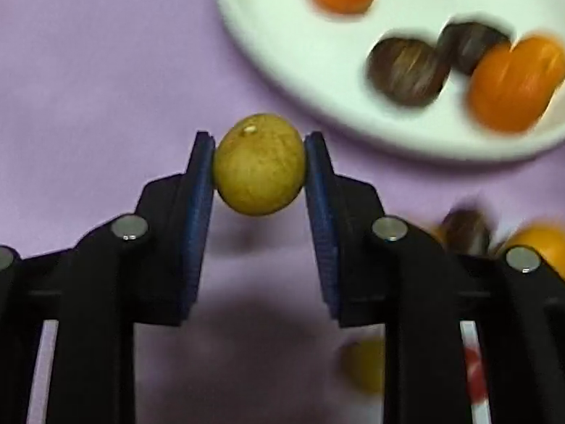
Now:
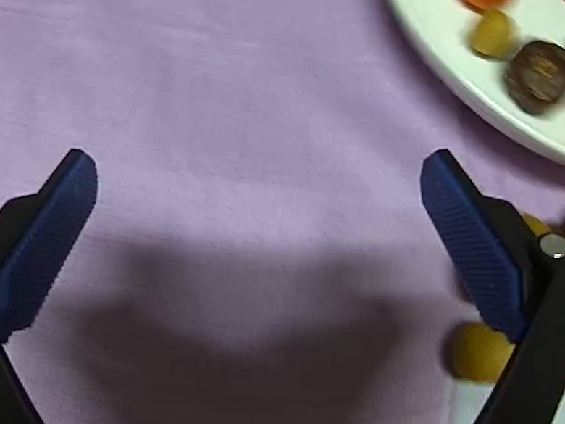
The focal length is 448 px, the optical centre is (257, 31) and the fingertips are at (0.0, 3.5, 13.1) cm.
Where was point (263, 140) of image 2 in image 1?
[118, 180]
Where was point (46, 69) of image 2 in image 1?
out of view
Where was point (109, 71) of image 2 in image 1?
out of view
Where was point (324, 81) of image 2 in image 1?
[176, 113]
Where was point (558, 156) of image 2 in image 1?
[432, 150]
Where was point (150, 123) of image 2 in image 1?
[12, 178]
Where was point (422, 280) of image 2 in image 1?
[297, 304]
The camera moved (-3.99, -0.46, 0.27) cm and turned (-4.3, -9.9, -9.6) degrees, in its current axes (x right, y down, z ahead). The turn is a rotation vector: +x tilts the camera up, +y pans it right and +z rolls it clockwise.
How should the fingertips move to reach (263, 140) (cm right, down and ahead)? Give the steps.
Match in image 1: (118, 180)
Lens distortion: too large to triangulate
Estimated depth ≈ 19.1 cm
Right of the camera ≈ 0.3 cm
Down from the camera ≈ 4.8 cm
From the fingertips = (right, down, depth) − fingertips = (0.3, 4.8, 19.1) − (0.0, 3.5, 13.1) = (0.3, 1.3, 6.0) cm
If I closed now, would that point be between the fingertips? no
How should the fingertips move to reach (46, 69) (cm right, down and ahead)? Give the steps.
Match in image 1: out of view, so can't triangulate
Estimated depth ≈ 20.1 cm
Right of the camera ≈ -10.3 cm
Down from the camera ≈ 1.9 cm
From the fingertips = (right, down, depth) − fingertips = (-10.3, 1.9, 20.1) − (0.0, 3.5, 13.1) = (-10.3, -1.6, 7.0) cm
If I closed now, would that point be between the fingertips? no
